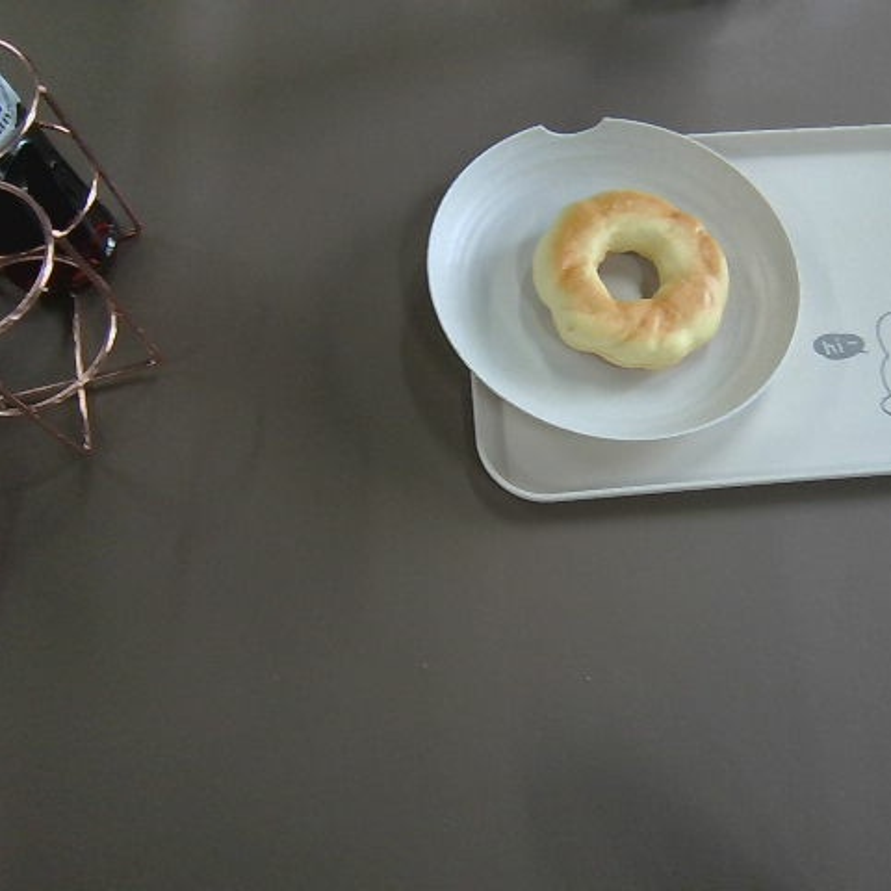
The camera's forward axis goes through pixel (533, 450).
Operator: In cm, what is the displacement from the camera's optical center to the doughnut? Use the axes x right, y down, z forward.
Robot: (5.8, -5.9, 43.1)
